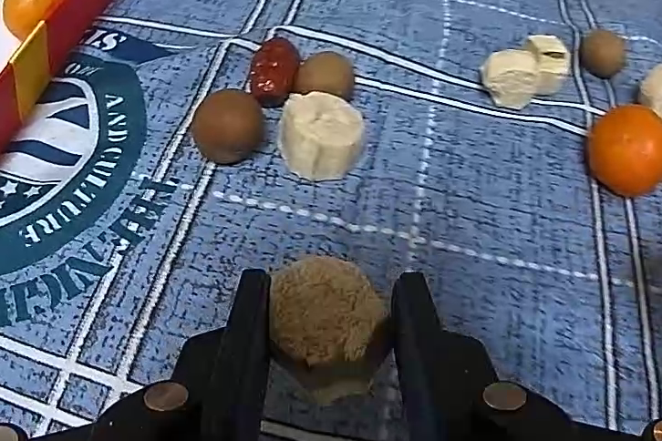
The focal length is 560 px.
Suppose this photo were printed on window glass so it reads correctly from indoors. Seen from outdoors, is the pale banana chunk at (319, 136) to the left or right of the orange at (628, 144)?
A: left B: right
B: right
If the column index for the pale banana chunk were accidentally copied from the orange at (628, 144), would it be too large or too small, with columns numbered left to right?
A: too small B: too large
B: too large
